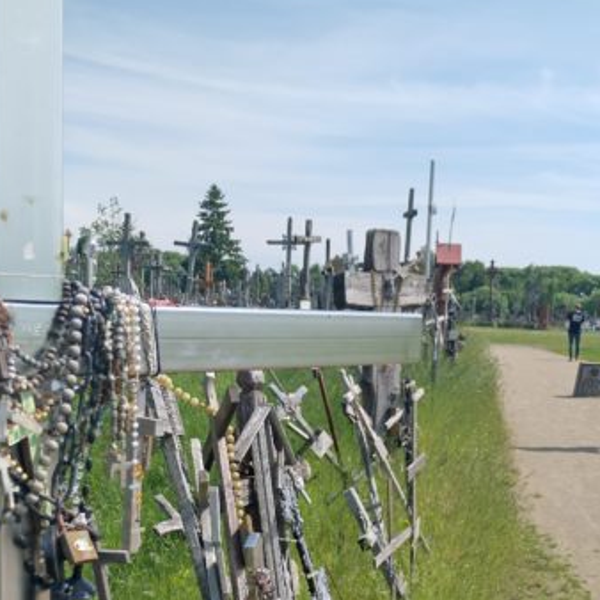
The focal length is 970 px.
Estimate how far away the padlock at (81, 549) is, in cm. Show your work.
Opposite edges: (78, 528), (78, 566)
True span ≈ 5.2 cm
Apparent span = 566 - 528 = 38 px
Depth = focal length × true span / apparent span = 970 × 5.2 / 38 = 132.7 cm
